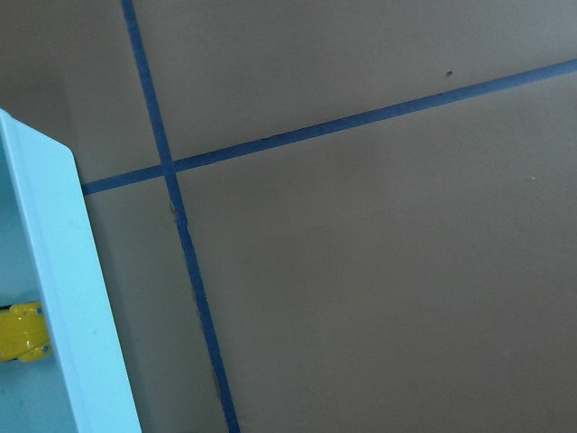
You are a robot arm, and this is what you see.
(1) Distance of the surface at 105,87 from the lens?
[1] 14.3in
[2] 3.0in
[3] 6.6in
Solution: [1] 14.3in
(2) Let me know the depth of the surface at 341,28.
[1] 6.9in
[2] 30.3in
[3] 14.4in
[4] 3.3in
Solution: [3] 14.4in
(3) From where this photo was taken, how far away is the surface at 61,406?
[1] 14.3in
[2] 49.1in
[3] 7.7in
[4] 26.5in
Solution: [1] 14.3in
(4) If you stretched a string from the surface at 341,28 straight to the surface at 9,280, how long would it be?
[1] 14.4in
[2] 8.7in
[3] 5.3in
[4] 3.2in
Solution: [1] 14.4in
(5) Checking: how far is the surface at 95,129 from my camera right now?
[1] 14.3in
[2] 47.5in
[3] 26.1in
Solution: [1] 14.3in
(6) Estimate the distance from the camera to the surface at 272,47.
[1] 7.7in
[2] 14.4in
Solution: [2] 14.4in
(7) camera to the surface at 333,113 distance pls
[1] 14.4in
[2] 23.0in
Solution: [1] 14.4in
